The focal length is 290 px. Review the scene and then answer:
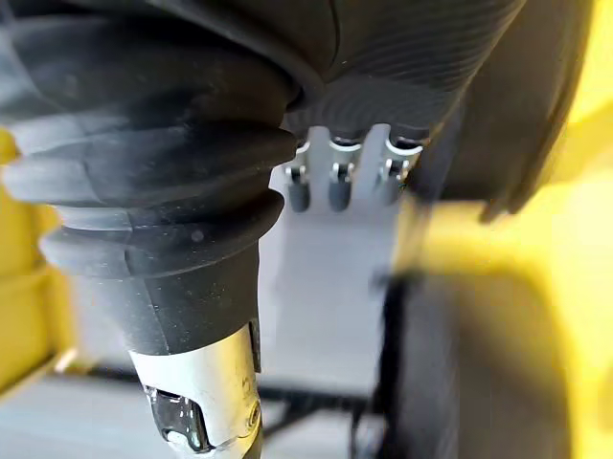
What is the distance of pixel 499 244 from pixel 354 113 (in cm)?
11.5

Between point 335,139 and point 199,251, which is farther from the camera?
point 335,139

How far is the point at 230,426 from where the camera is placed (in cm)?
8.7

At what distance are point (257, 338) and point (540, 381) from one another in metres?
0.114

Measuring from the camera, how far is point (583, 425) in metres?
0.096

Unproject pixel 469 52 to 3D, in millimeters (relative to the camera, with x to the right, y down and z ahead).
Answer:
(38, -43, 65)

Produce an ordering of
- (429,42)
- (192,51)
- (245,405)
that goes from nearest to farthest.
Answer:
(192,51)
(429,42)
(245,405)

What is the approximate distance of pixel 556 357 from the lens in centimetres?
11.2

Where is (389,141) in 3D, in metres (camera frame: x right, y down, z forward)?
(0.038, -0.043, 0.123)

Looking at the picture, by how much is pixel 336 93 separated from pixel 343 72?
0.012 metres

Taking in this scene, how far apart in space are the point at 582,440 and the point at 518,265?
0.236 feet

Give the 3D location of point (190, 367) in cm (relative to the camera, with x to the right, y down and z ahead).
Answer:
(-2.8, 3.2, 7.4)

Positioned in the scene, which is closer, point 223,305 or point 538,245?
point 223,305

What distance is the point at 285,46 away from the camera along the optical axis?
4.8 cm

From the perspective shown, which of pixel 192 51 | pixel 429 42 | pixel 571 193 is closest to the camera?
pixel 192 51

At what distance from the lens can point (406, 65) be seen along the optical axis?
67 mm

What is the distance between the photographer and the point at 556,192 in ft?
0.431

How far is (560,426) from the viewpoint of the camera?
0.337ft

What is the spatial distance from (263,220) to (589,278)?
127mm

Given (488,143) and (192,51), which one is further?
(488,143)

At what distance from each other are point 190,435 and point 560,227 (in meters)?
0.164

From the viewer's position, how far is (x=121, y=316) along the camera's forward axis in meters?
0.066

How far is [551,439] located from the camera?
103mm
